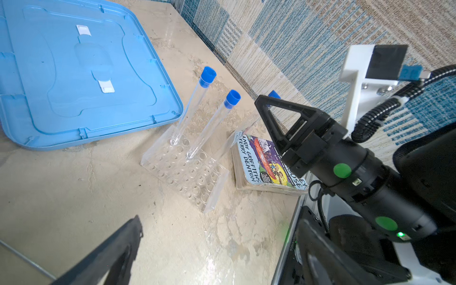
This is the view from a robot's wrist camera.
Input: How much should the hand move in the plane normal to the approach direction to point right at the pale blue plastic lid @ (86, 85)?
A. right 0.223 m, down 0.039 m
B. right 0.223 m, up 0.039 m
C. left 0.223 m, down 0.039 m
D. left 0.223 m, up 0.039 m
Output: D.
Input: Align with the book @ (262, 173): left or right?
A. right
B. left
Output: A.
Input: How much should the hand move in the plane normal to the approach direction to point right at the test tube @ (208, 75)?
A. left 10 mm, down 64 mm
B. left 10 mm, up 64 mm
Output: B.
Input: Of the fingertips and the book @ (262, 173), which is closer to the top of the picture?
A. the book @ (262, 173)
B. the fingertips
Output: A.
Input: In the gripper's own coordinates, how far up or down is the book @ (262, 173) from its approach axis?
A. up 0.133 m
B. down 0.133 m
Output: B.
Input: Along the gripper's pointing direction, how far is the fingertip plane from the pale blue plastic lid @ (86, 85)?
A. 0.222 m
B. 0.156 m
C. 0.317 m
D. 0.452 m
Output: A.
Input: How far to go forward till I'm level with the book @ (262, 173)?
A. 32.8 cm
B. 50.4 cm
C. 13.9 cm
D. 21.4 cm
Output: D.
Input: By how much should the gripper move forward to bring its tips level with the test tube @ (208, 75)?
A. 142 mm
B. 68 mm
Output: A.
